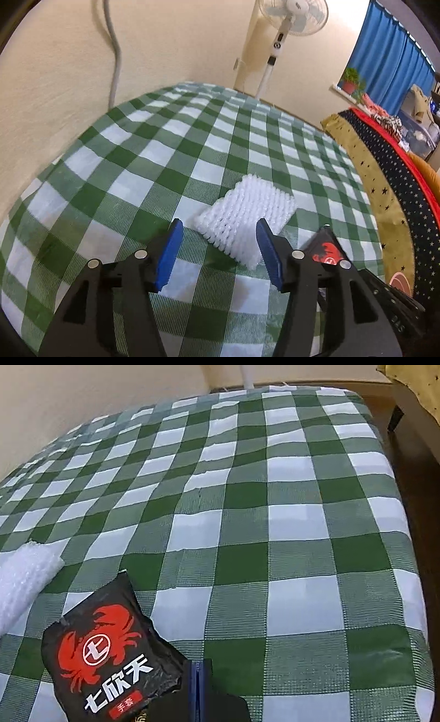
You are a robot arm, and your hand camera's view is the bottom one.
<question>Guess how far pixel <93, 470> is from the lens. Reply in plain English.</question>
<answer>Pixel <93, 470> appears at a camera distance of 329 mm.</answer>
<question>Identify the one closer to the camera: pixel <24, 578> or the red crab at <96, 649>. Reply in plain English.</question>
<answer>Pixel <24, 578> and the red crab at <96, 649> differ in depth, and the closer of them is the red crab at <96, 649>.</answer>
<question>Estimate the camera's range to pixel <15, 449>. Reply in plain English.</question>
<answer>The range from the camera to pixel <15, 449> is 430 mm.</answer>
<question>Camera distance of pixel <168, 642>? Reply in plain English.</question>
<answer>The depth of pixel <168, 642> is 140 mm.</answer>
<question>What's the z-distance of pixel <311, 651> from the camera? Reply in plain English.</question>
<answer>The image puts pixel <311, 651> at a depth of 120 mm.</answer>
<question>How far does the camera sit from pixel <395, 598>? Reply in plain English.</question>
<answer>In this image, the depth of pixel <395, 598> is roughly 126 mm.</answer>
